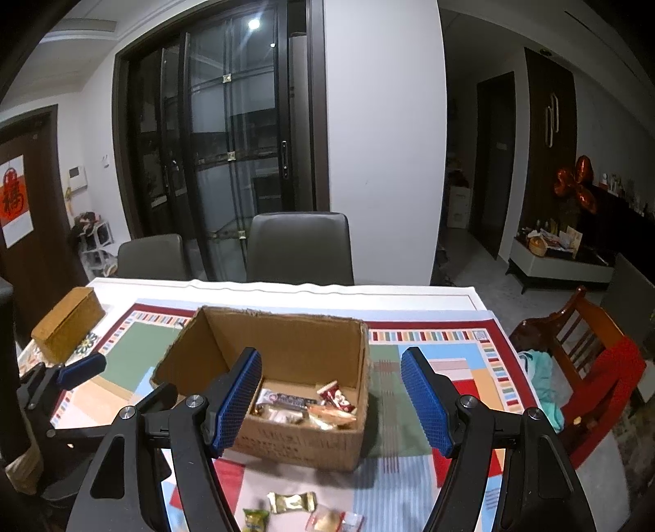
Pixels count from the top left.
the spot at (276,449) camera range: 229 millimeters
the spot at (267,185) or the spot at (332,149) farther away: the spot at (267,185)
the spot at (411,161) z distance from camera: 1105 millimeters
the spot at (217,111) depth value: 1128 millimeters
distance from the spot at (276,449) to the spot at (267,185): 1392 millimeters
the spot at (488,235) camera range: 2568 millimeters
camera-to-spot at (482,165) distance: 2533 millimeters
